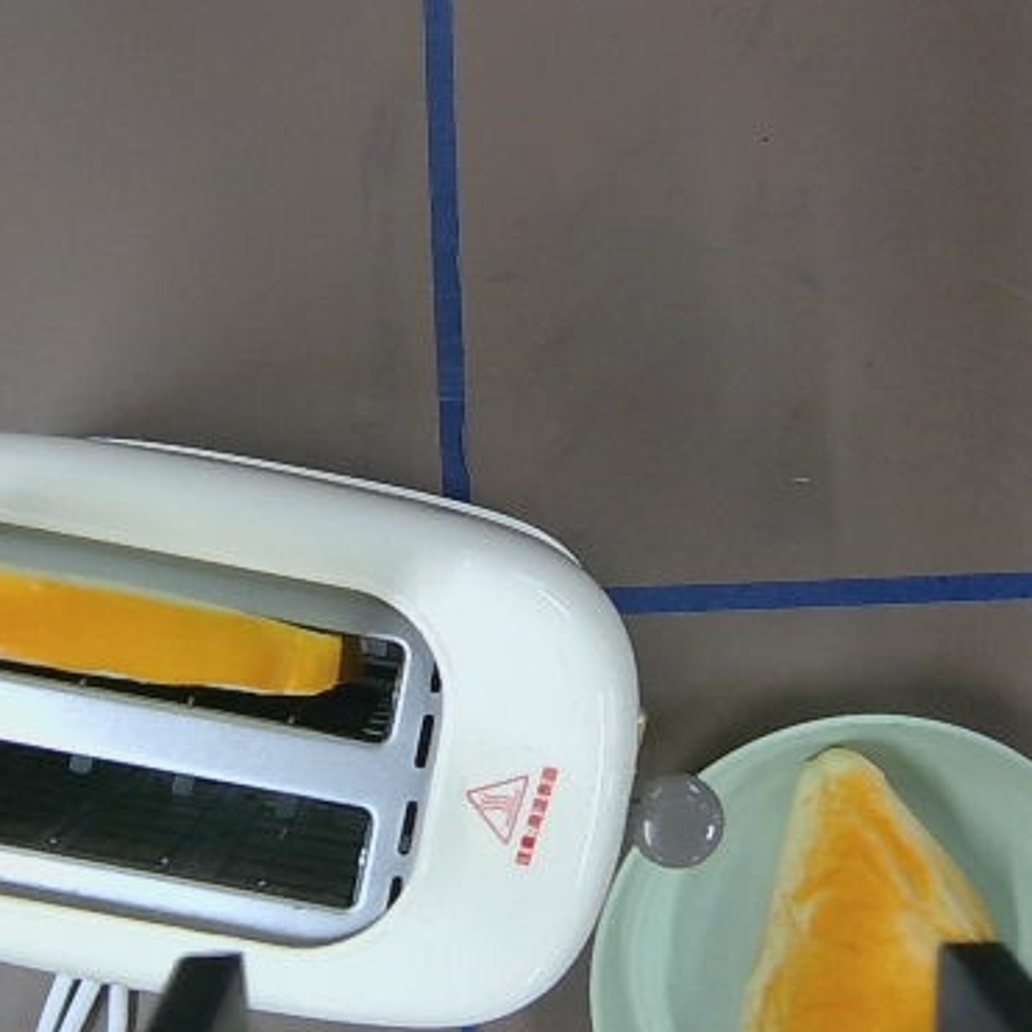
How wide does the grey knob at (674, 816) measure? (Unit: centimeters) 2.5 centimeters
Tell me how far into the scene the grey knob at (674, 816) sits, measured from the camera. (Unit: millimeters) 336 millimeters
